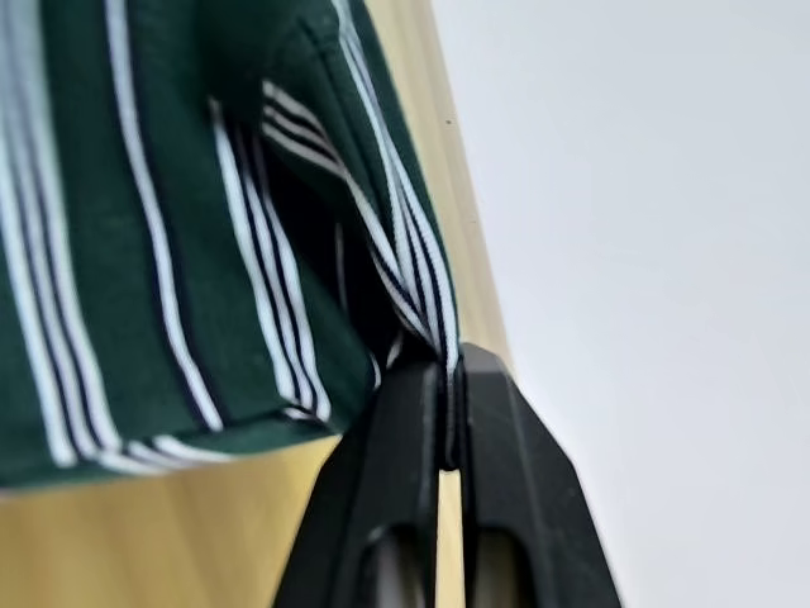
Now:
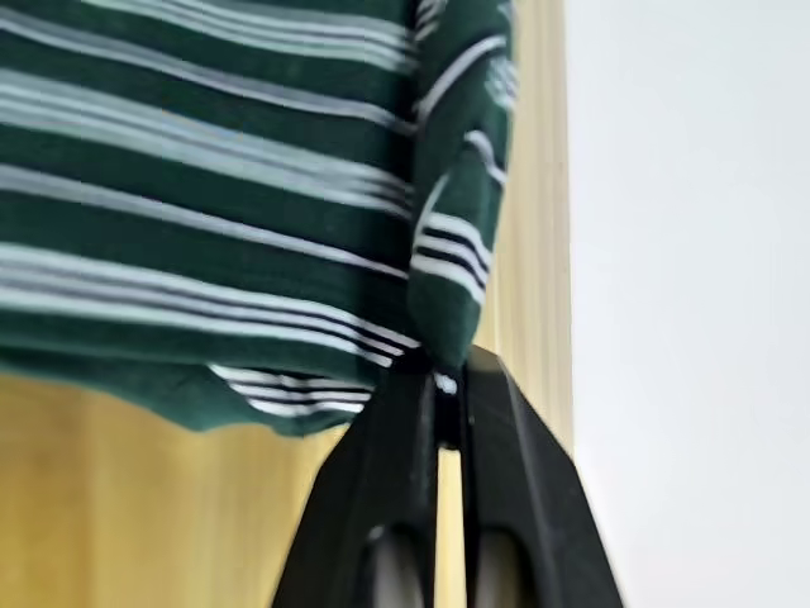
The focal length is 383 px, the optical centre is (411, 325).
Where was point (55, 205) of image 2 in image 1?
out of view
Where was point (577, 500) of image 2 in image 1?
on the gripper
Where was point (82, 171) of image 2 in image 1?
out of view
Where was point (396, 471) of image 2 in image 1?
on the gripper
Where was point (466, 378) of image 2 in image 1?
on the gripper
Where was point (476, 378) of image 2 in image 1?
on the gripper
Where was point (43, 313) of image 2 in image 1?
out of view
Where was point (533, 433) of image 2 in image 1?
on the gripper
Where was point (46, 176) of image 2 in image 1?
out of view
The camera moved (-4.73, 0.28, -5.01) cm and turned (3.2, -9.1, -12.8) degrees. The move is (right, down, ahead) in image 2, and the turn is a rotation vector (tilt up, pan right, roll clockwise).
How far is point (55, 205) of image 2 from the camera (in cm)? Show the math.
In image 1: out of view, so can't triangulate
Depth ≈ 11.3 cm
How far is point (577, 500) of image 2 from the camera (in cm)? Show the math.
In image 1: it moves with the camera, so can't triangulate
Depth ≈ 5.7 cm
